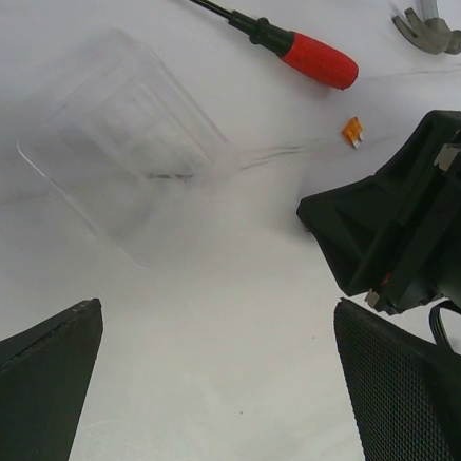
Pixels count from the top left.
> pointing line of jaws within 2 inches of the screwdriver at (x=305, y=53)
No
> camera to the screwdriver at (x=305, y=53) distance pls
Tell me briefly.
Depth: 10.7 inches.
